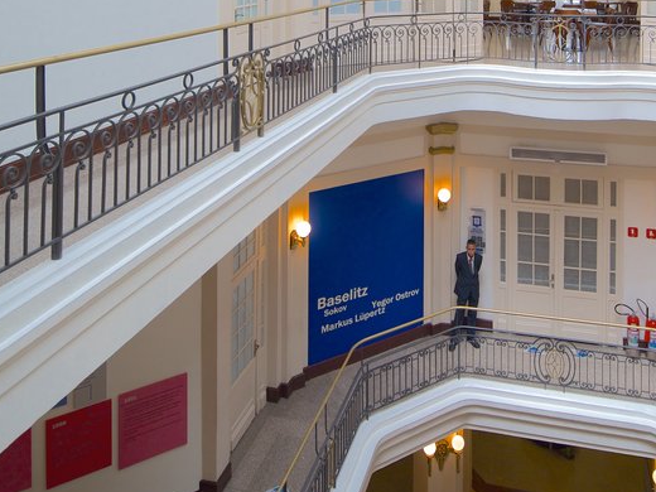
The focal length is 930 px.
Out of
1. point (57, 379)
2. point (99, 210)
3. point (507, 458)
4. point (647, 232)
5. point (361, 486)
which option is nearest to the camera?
point (57, 379)

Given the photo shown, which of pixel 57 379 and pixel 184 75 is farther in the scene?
pixel 184 75

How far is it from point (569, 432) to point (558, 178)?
12.9ft

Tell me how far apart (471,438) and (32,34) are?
36.0ft

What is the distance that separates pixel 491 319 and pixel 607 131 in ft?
11.6

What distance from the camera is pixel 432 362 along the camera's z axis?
13.1 metres

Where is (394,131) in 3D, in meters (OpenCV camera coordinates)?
(1.00, -1.71, 13.89)

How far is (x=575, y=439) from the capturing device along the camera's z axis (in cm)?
1237

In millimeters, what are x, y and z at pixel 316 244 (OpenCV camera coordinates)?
(-160, -30, 13381)

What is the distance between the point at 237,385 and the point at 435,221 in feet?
15.0

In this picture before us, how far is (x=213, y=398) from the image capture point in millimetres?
10500

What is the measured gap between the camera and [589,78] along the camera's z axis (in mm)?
11520

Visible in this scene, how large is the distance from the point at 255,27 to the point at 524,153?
181 inches

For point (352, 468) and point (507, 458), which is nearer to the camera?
point (352, 468)

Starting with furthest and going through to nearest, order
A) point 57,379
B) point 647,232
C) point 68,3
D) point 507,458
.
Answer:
point 507,458
point 647,232
point 68,3
point 57,379

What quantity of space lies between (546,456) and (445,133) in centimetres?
716

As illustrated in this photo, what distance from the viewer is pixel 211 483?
10542mm

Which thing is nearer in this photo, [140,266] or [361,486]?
[140,266]

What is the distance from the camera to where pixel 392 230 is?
560 inches

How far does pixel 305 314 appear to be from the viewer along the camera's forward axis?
1341cm

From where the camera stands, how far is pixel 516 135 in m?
14.0

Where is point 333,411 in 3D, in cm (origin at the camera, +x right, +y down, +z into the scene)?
(9, 221, 1257)

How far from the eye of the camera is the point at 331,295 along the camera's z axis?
13699 millimetres
